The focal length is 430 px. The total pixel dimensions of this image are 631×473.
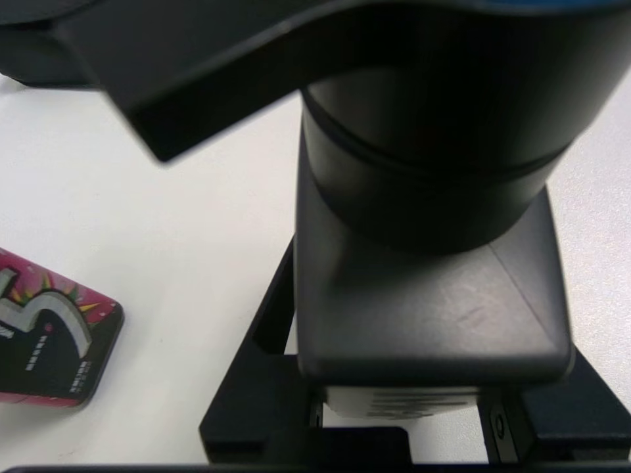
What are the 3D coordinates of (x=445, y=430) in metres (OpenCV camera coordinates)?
(0.044, 0.065, 0.137)

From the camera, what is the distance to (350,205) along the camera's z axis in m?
0.072

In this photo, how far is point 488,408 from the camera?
98 mm

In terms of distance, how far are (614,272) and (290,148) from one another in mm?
145

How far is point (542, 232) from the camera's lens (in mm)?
76

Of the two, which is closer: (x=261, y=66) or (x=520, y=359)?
(x=261, y=66)

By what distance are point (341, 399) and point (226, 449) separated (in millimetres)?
25

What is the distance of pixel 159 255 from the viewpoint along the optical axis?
7.63 inches

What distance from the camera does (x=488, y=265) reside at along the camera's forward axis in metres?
0.074

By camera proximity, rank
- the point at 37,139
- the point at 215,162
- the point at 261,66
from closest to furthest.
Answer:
1. the point at 261,66
2. the point at 215,162
3. the point at 37,139

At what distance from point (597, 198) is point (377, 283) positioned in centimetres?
13.3

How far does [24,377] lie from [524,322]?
148 mm

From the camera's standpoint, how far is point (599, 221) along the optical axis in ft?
0.507

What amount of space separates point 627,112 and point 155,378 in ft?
0.738

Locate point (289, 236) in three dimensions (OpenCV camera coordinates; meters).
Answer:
(-0.010, 0.000, 0.183)

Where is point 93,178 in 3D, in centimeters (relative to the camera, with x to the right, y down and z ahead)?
(-11.1, -2.9, 22.3)

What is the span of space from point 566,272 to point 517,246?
0.094 metres

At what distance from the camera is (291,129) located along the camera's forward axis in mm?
209

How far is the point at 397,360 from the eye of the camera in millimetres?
71

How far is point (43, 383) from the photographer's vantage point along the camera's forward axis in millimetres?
146

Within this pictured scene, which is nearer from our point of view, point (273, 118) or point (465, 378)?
point (465, 378)

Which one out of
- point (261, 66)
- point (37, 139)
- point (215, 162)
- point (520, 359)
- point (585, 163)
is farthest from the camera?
point (37, 139)

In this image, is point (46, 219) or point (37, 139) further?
point (37, 139)
